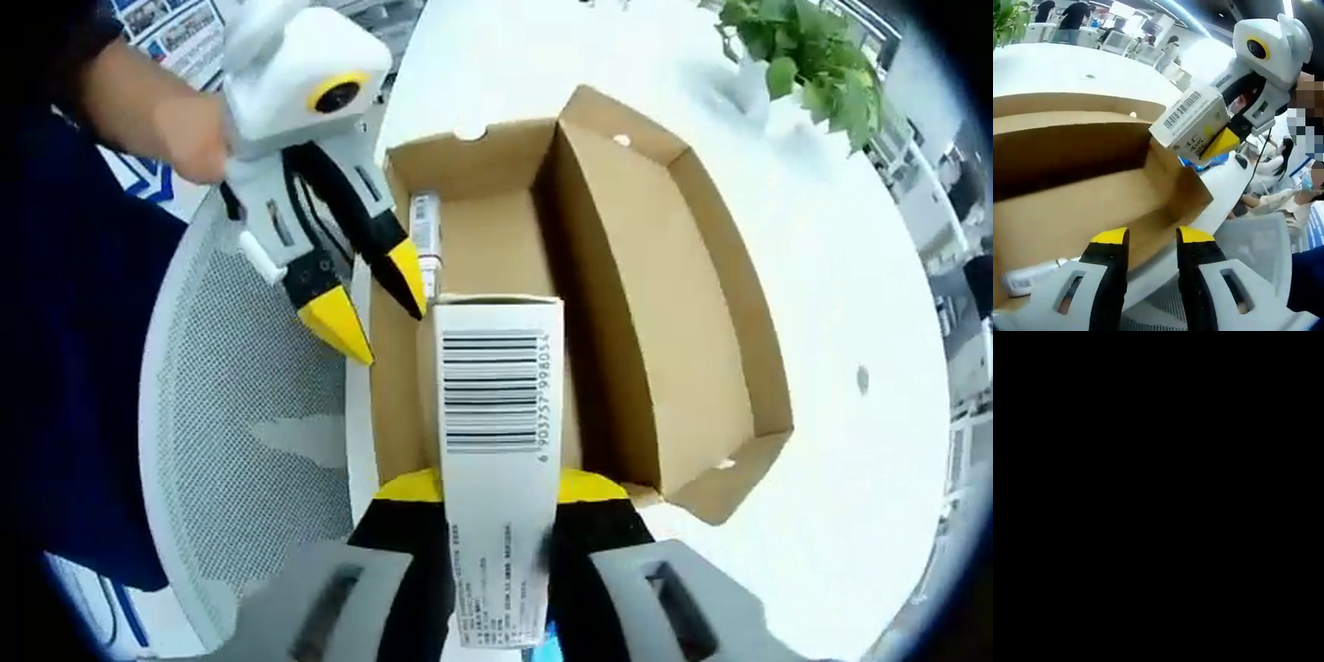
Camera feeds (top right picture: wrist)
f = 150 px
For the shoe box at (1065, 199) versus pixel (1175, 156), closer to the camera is the shoe box at (1065, 199).
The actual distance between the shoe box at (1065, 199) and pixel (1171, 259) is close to 18.3 centimeters.
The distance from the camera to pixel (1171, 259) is 19.8 centimeters.
